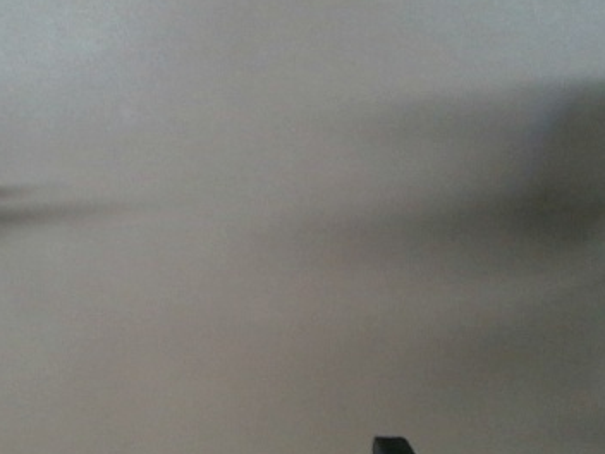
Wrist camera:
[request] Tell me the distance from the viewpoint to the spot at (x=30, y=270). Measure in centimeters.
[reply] Depth: 59.6cm.
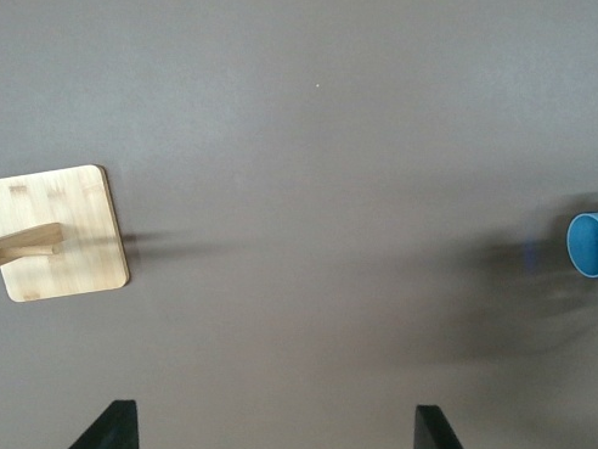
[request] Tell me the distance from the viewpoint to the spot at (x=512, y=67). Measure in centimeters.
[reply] Depth: 57.4cm.
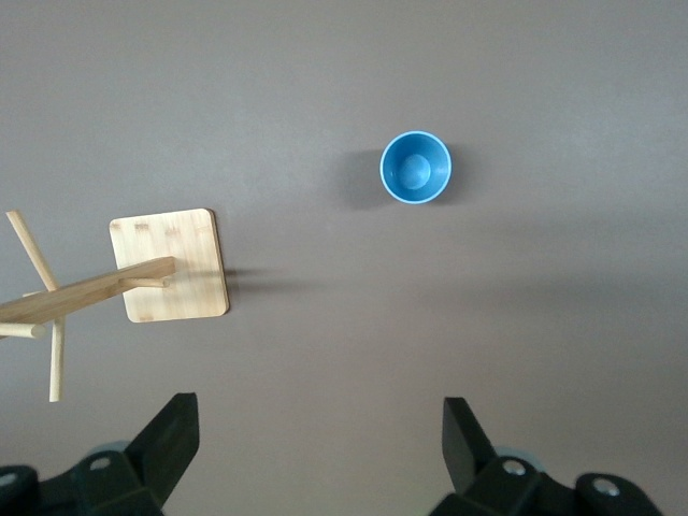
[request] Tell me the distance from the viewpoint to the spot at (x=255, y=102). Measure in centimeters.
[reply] Depth: 57.2cm.
